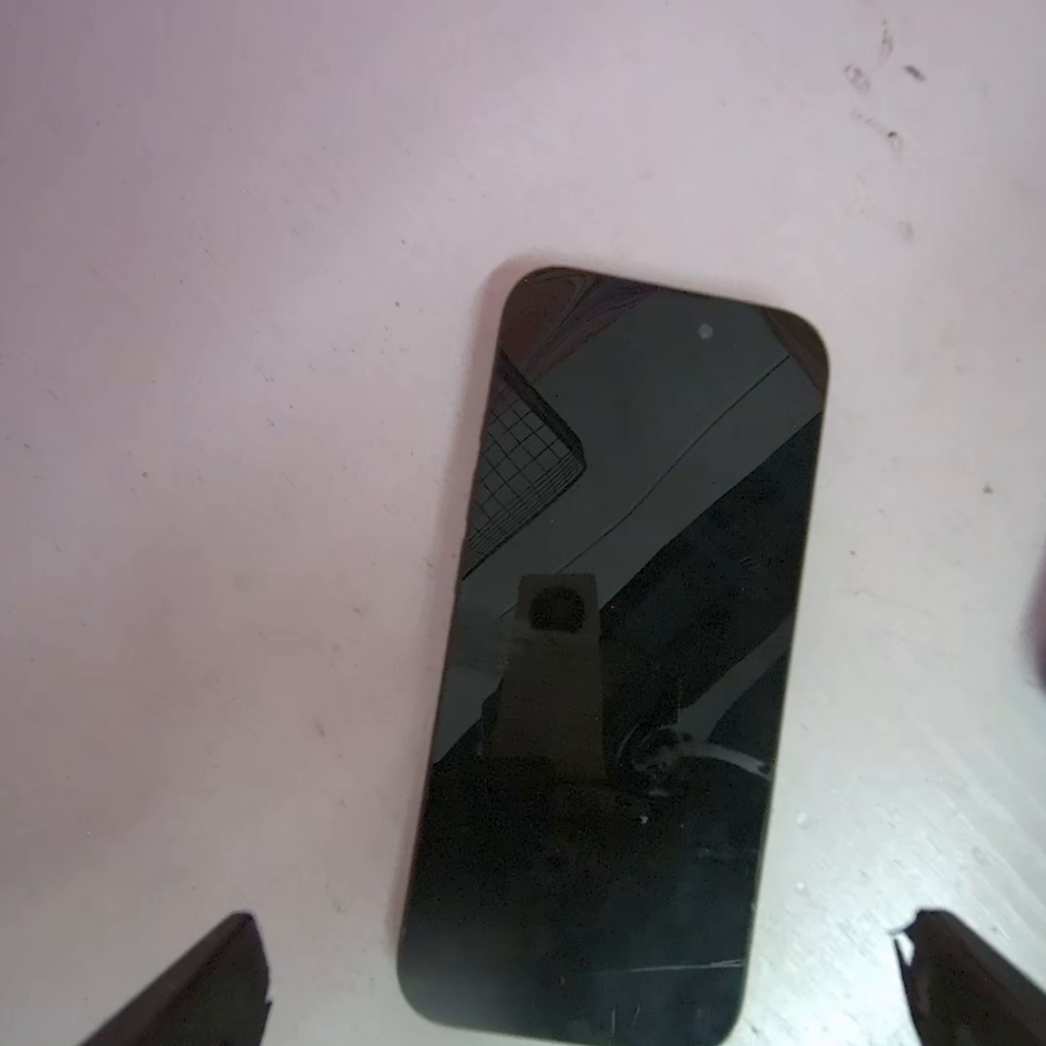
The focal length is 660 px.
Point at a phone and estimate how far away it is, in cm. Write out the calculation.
Pixel: (605, 744)
Edges: (449, 638), (785, 686)
Size in the image = √((785 - 449)² + (686 - 638)²) = 339 px
Real size ≈ 7.2 cm
Depth = focal length · real size / size in the image = 660 · 7.2 / 339 = 14.0 cm
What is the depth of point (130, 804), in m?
0.135
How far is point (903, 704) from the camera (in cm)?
14.9
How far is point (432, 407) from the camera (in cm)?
14.6
